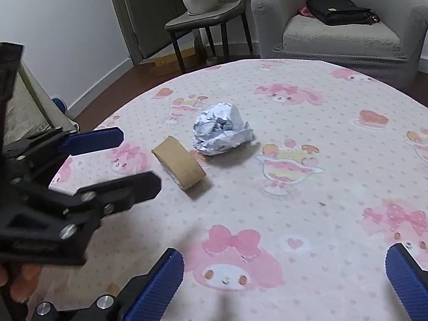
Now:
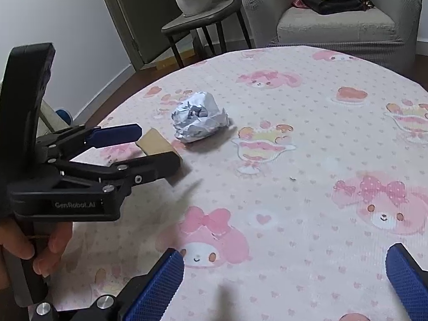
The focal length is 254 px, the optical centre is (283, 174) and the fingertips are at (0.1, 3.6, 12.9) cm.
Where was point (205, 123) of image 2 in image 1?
[231, 138]
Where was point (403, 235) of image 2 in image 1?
[425, 262]
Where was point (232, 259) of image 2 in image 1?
[264, 283]
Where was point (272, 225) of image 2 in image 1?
[304, 250]
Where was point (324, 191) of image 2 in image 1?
[353, 217]
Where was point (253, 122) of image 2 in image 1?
[277, 139]
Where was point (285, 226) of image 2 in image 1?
[317, 252]
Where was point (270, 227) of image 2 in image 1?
[302, 252]
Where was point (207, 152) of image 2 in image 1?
[229, 168]
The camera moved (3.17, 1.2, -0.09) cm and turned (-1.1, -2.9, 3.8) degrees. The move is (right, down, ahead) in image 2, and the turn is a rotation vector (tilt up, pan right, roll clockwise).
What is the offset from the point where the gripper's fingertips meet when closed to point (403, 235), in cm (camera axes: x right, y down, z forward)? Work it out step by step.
Same point in image 1: (425, 262)
Lens distortion: too large to triangulate
Estimated depth: about 13.8 cm
Right of the camera: about 7.2 cm
Down from the camera: about 3.7 cm
From the fingertips = (right, down, depth) - fingertips = (7.2, 3.7, 13.8) - (0.1, 3.6, 12.9) = (7.1, 0.1, 0.9) cm
Between the fingers? no
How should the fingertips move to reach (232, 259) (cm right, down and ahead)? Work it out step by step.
Same point in image 1: (264, 283)
Lens distortion: small
Without the rotation = (264, 283) rotated by (1.1, 2.9, -3.8) degrees = (284, 278)
Disparity in x = 284 - 232 = 52 px
Pixels from centre = 284 - 283 = 1 px
Depth = (focal length * move right - pixels from centre * move ahead) / disparity = (254 * 3.17 - 1 * (-0.09)) / 52 = (805.18 - (-0.09)) / 52 = 805.27 / 52 = 15.5 cm
Right of the camera: about -3.3 cm
Down from the camera: about 5.4 cm
From the fingertips = (right, down, depth) - fingertips = (-3.3, 5.4, 15.5) - (0.1, 3.6, 12.9) = (-3.4, 1.8, 2.6) cm
Between the fingers? no
